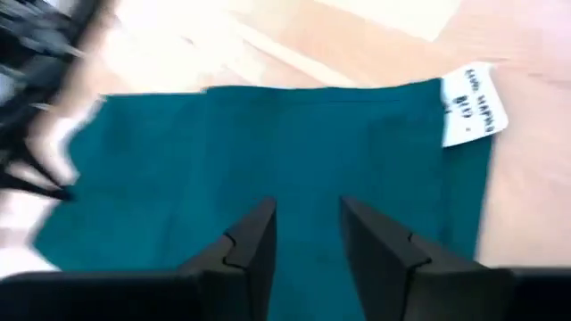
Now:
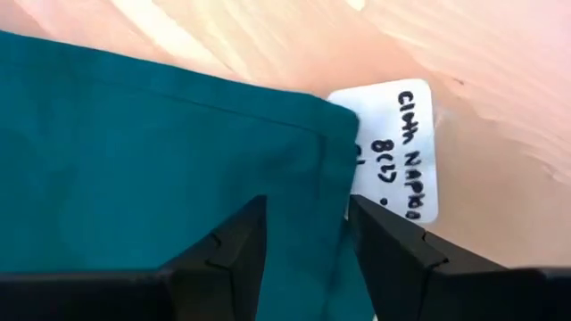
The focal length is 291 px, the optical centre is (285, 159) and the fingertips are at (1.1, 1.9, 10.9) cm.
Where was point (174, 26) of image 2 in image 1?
[328, 69]
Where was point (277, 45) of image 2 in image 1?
[389, 65]
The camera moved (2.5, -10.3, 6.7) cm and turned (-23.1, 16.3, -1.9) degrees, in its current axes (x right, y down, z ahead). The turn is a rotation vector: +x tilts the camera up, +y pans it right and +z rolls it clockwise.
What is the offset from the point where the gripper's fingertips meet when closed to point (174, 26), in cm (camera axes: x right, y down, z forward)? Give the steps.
Match in image 1: (328, 69)
Lens distortion: small
Without the rotation = (328, 69) rotated by (23.1, -16.3, 1.9) degrees = (250, -87)
Parallax in y = -87 - 26 = -113 px
Pixels from centre = -87 - 159 = -246 px
Depth = (focal length * move down - pixels from centre * move ahead) / parallax = (291 * (-10.3) - (-246) * 6.7) / (-113) = (-2997.3 - (-1648.2)) / (-113) = -1349.1 / (-113) = 11.9 cm
Right of the camera = (x - centre x) * depth / focal length = (174 - 285) * 11.9 / 291 = -4.5 cm
Down from the camera = (y - centre y) * depth / focal length = (26 - 159) * 11.9 / 291 = -5.4 cm
From the fingertips = (right, down, depth) - fingertips = (-4.5, -5.4, 11.9) - (1.1, 1.9, 10.9) = (-5.6, -7.3, 1.0) cm
Between the fingers? no
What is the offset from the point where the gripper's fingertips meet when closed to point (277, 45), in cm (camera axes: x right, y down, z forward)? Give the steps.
Match in image 1: (389, 65)
Lens distortion: small
Without the rotation = (389, 65) rotated by (23.1, -16.3, 1.9) degrees = (321, -78)
Parallax in y = -78 - 45 = -123 px
Pixels from centre = -78 - 159 = -237 px
Depth = (focal length * move down - pixels from centre * move ahead) / parallax = (291 * (-10.3) - (-237) * 6.7) / (-123) = (-2997.3 - (-1587.9)) / (-123) = -1409.4 / (-123) = 11.5 cm
Right of the camera = (x - centre x) * depth / focal length = (277 - 285) * 11.5 / 291 = -0.3 cm
Down from the camera = (y - centre y) * depth / focal length = (45 - 159) * 11.5 / 291 = -4.5 cm
From the fingertips = (right, down, depth) - fingertips = (-0.3, -4.5, 11.5) - (1.1, 1.9, 10.9) = (-1.4, -6.4, 0.6) cm
Between the fingers? no
